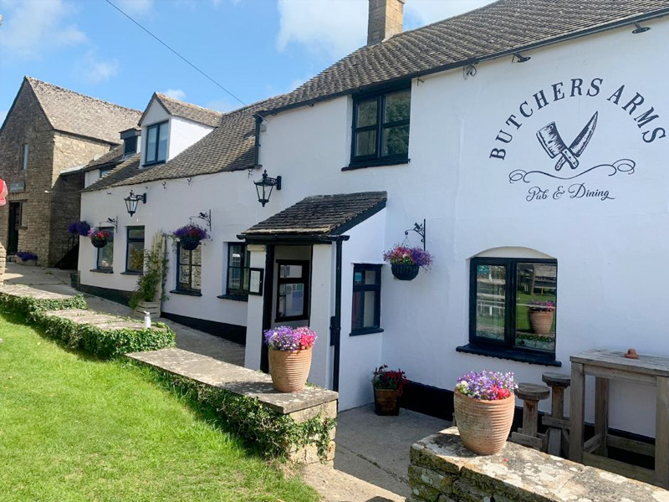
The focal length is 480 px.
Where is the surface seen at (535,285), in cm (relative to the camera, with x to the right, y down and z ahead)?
(311, 54, 738)

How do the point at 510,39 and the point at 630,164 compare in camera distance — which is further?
the point at 510,39

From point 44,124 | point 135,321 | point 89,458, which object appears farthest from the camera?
point 44,124

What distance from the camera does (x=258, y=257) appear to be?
949 cm

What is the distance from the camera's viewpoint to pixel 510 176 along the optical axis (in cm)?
755

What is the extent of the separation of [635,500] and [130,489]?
361 cm

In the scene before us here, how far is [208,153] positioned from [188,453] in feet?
37.3

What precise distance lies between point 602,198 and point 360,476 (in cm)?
495

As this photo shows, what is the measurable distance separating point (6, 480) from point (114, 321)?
16.4 ft

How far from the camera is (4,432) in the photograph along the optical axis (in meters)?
4.40

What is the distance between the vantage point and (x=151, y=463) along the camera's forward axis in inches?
163

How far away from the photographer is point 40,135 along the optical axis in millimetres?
21641

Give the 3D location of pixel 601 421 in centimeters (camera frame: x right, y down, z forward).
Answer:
(351, 223, 627)

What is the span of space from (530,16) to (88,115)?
2110cm

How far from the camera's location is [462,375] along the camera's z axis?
7844 mm

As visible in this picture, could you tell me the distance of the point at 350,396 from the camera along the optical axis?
826 centimetres

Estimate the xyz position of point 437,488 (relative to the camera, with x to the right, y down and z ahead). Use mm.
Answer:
(807, 1853, 3730)

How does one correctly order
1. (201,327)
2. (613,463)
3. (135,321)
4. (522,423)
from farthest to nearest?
1. (201,327)
2. (135,321)
3. (522,423)
4. (613,463)

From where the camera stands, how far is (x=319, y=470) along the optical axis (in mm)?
4738

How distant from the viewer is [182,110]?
15.8 m

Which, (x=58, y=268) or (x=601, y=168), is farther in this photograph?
(x=58, y=268)

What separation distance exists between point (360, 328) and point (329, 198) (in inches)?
111

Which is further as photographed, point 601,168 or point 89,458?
point 601,168
